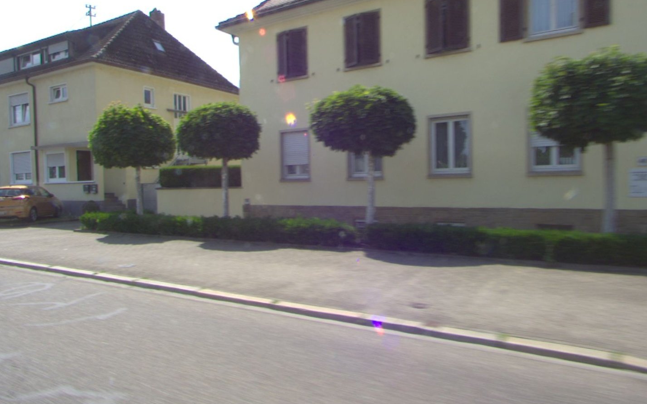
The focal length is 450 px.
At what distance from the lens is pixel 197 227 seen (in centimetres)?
1192

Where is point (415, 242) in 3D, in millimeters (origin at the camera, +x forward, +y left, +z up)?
(8745, -1814, -753)

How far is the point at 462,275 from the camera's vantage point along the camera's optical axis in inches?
279

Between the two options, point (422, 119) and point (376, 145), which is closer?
point (376, 145)

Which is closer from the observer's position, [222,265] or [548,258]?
[548,258]

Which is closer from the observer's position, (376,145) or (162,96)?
(376,145)

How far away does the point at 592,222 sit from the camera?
1009cm

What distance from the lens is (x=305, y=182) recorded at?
14.1m

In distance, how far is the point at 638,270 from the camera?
22.7ft

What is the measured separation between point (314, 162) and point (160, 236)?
4.99 metres

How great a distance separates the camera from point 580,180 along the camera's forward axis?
33.5 feet

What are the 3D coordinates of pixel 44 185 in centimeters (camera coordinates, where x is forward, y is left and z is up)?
(2225, 1381, 80)

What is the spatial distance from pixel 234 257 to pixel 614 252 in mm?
6788

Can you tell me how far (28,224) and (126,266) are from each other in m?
12.2

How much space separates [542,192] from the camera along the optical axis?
10645 mm

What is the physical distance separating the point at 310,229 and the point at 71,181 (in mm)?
16043

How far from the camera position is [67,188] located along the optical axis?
21273 millimetres

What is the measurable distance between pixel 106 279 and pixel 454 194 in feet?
27.5

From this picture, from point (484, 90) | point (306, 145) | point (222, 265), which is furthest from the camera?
point (306, 145)

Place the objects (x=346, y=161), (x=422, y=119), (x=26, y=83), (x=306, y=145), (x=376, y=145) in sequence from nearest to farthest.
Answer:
(x=376, y=145), (x=422, y=119), (x=346, y=161), (x=306, y=145), (x=26, y=83)

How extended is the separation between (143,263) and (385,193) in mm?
6821

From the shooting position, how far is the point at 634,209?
31.8 ft

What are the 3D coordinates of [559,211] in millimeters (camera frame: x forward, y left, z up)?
(10429, -5545, -215)
